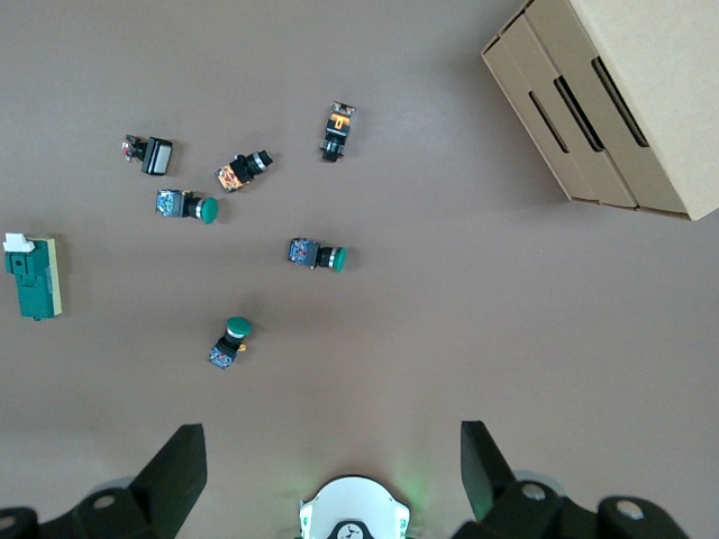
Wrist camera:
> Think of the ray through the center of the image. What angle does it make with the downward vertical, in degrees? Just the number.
13
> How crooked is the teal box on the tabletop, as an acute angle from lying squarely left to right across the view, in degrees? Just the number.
88
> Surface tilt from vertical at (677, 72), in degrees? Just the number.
90
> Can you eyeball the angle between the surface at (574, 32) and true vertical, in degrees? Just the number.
0
